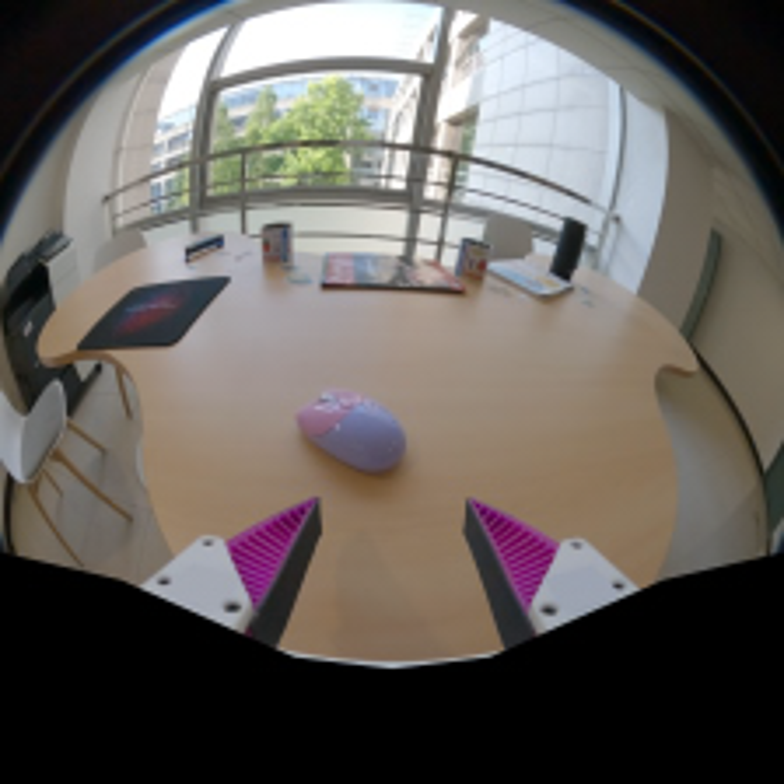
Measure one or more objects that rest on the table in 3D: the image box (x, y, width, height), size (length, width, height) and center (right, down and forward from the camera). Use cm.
- purple pink computer mouse: [298, 388, 108, 84]; [9.1, 5.1, 4.0]; [-3.5, 3.5, 25.7] cm

